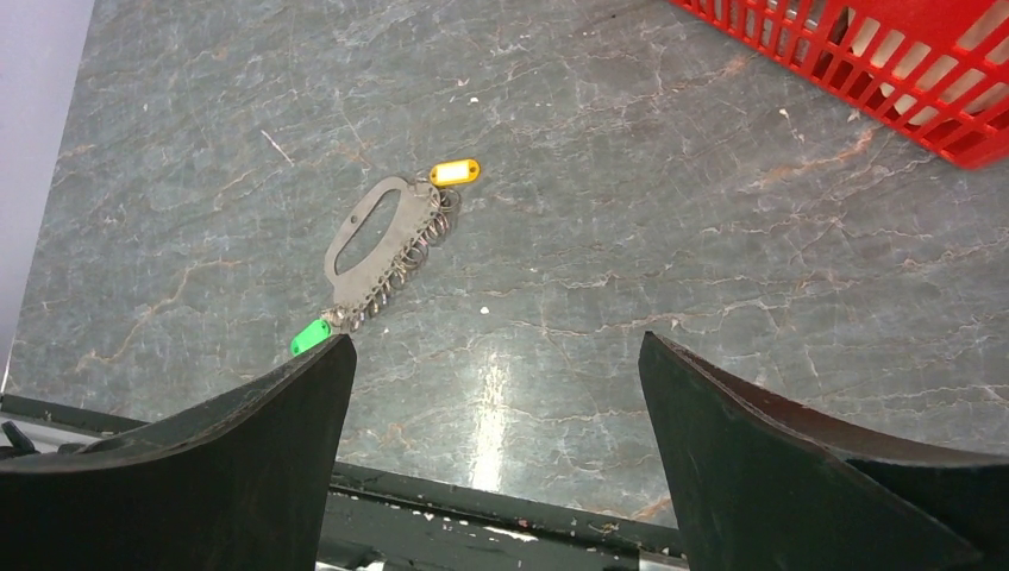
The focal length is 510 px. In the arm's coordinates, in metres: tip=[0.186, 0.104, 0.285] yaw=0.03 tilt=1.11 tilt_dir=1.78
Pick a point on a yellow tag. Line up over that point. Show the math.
Yellow tag: pixel (461, 171)
Spot straight below the gripper: (613, 372)
Error right in the image ≈ -0.130 m
Error up in the image ≈ 0.185 m
Image right, in the arm's axes = (cos(yaw), sin(yaw)) = (cos(0.03), sin(0.03)) = (1.000, 0.030)
Image up, in the arm's axes = (-sin(yaw), cos(yaw)) = (-0.030, 1.000)
Move = error right × image right + error up × image up = -0.130 × (1.000, 0.030) + 0.185 × (-0.030, 1.000) = (-0.136, 0.181) m
Target = tip + move = (0.186, 0.104) + (-0.136, 0.181) = (0.050, 0.285) m
Length of the move = √((-0.136)² + 0.181²) = 0.226 m
Lined up to begin with (within 0.02 m)? 0.226 ≥ 0.02, so no
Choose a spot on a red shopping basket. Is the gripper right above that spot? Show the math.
Red shopping basket: pixel (909, 56)
Spot straight below the gripper: (613, 372)
Error right in the image ≈ 0.189 m
Error up in the image ≈ 0.175 m
Image right, in the arm's axes = (cos(yaw), sin(yaw)) = (cos(0.03), sin(0.03)) = (1.000, 0.030)
Image up, in the arm's axes = (-sin(yaw), cos(yaw)) = (-0.030, 1.000)
Move = error right × image right + error up × image up = 0.189 × (1.000, 0.030) + 0.175 × (-0.030, 1.000) = (0.184, 0.181) m
Target = tip + move = (0.186, 0.104) + (0.184, 0.181) = (0.370, 0.285) m
Length of the move = √(0.184² + 0.181²) = 0.258 m
Lined up (within 0.02 m)? 0.258 ≥ 0.02, so no
